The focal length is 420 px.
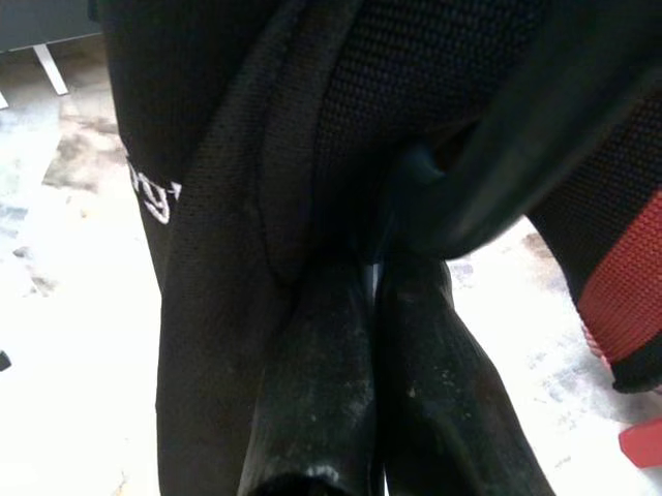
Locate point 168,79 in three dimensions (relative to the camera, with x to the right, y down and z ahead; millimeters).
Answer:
(-27, -28, 68)

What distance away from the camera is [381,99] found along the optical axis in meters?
0.063

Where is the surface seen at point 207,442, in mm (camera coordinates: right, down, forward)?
(-35, 55, 116)

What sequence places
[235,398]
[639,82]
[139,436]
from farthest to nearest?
[139,436] > [235,398] > [639,82]

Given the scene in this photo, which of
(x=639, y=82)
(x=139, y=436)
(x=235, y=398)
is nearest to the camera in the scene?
(x=639, y=82)

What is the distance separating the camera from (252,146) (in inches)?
2.48

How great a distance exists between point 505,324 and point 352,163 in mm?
963

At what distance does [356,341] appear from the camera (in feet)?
0.199

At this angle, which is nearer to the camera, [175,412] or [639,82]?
[639,82]

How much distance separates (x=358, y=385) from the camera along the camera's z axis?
0.179 feet

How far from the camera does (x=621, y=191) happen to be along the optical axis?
0.070 metres

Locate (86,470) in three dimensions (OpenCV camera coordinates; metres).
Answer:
(-0.424, 0.385, 0.717)

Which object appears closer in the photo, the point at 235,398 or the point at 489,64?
the point at 489,64

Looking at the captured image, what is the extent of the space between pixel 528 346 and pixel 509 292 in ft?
0.444

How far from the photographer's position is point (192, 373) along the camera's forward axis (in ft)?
0.329

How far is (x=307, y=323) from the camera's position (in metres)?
0.066

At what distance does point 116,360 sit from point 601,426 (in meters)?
0.973

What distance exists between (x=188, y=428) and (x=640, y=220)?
11.6 cm

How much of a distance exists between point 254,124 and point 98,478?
859mm

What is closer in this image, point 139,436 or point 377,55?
point 377,55

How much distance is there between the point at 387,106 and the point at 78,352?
96.2 cm

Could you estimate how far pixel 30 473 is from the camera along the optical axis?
2.333 ft

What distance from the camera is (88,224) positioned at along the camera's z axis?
103.2 cm
